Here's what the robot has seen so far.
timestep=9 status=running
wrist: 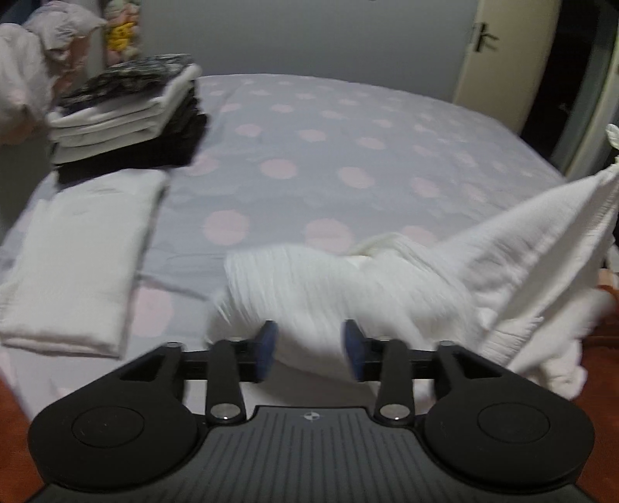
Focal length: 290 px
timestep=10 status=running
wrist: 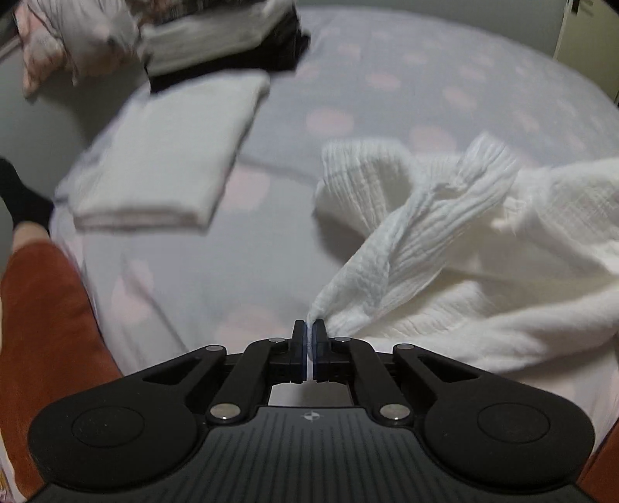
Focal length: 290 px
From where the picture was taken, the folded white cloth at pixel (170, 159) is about 12.8 in away.
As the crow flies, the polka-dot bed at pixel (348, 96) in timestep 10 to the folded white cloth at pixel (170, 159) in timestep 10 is 11.8 in.
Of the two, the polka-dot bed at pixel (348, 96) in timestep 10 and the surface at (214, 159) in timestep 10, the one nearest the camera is the surface at (214, 159) in timestep 10.
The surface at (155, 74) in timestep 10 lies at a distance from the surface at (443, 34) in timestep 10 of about 34.3 in.
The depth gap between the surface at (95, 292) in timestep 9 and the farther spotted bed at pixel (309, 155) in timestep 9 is 11.9 in.
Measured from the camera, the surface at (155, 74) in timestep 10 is 17.5 in away.
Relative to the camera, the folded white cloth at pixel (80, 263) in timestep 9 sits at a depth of 11.4 in.
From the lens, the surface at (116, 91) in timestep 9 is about 13.4 in away.
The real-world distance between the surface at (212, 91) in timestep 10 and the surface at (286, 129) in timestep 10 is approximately 6.6 in.
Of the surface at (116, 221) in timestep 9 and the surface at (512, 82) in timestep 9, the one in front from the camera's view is the surface at (116, 221) in timestep 9.
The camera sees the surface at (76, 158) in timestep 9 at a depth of 15.3 in.
